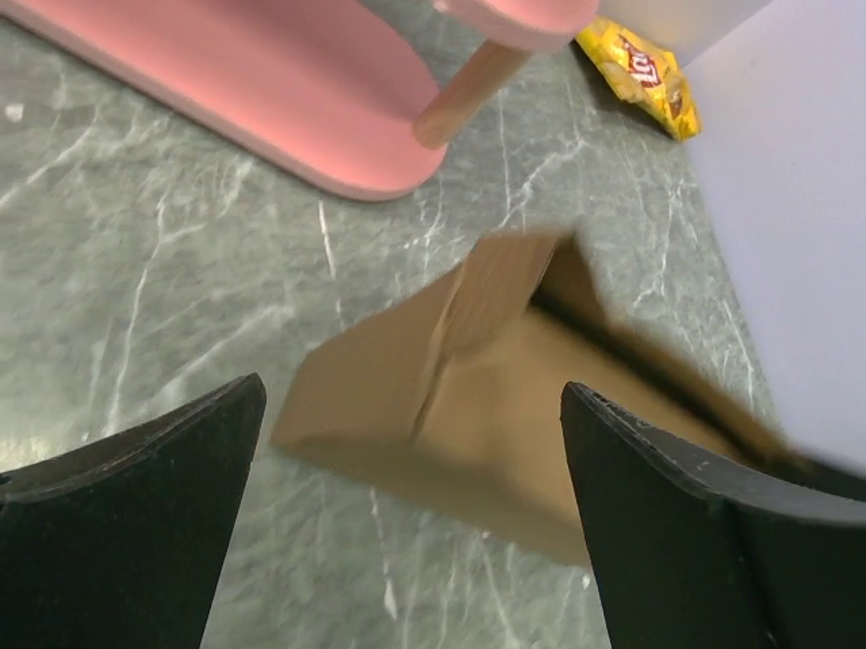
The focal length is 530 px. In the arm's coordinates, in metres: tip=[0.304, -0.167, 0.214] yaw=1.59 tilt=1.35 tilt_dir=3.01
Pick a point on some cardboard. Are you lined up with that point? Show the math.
Cardboard: pixel (428, 404)
Where the gripper would land if it went straight down: (227, 474)
Error right in the image ≈ 0.019 m
Error up in the image ≈ 0.004 m
Image right, in the arm's axes = (cos(yaw), sin(yaw)) = (cos(1.59), sin(1.59)) = (-0.019, 1.000)
Image up, in the arm's axes = (-sin(yaw), cos(yaw)) = (-1.000, -0.019)
Move = error right * image right + error up * image up = 0.019 * (-0.019, 1.000) + 0.004 * (-1.000, -0.019) = (-0.004, 0.019) m
New position = tip + move = (0.304, -0.167) + (-0.004, 0.019) = (0.300, -0.148) m
Length of the move = sqrt((-0.004)^2 + 0.019^2) = 0.019 m
Lined up (within 0.02 m)? 0.019 < 0.02, so yes
